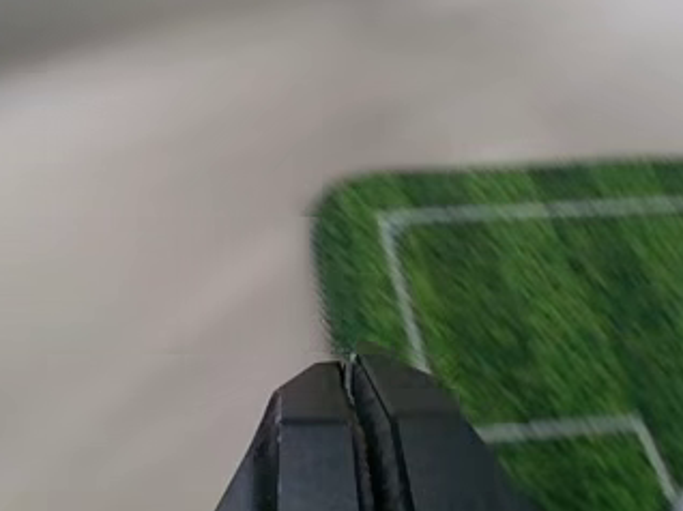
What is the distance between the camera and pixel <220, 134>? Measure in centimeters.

approximately 18.3 centimeters

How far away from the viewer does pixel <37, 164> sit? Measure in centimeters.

approximately 17.5 centimeters

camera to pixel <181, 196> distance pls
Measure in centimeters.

approximately 16.8 centimeters

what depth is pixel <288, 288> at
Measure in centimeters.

approximately 14.9 centimeters

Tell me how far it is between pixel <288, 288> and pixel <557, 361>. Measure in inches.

approximately 1.8 inches

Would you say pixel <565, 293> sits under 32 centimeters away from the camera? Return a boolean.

true

